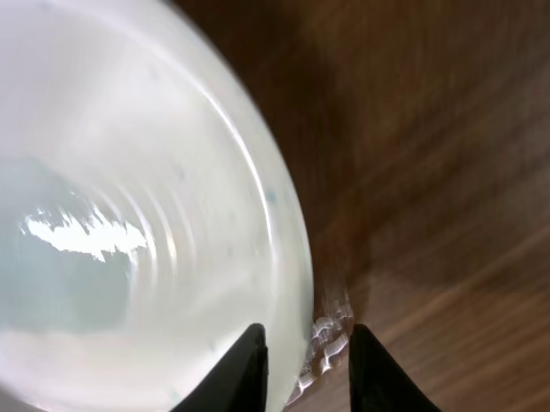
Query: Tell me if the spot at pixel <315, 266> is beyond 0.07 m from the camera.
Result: Yep
